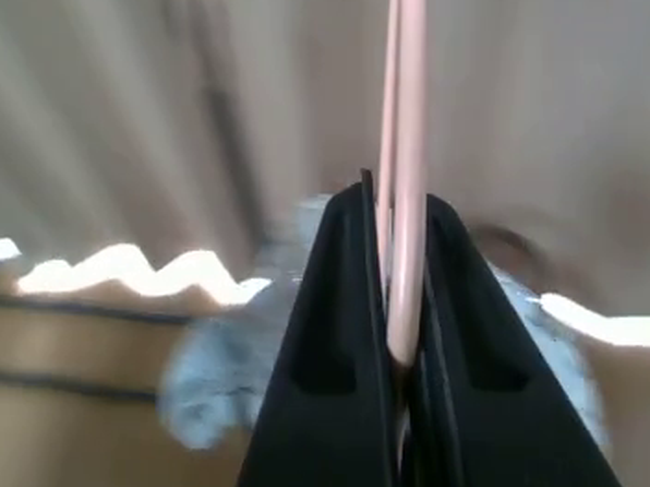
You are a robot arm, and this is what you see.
| further back: the surface at (634, 465) or the surface at (82, 277) | The surface at (82, 277). |
| the surface at (146, 340) range from camera | 1128 mm. |
| the surface at (229, 242) distance from viewpoint | 1120 mm. |
| the surface at (71, 118) observed depth | 861 mm. |
| nearest to cam (the surface at (72, 390)|the surface at (549, 91)) | The surface at (549, 91). |
| point-to-point distance the surface at (71, 118)–the surface at (549, 91) | 654 mm. |
| true distance the surface at (229, 242) to the surface at (72, 390) | 383 mm. |
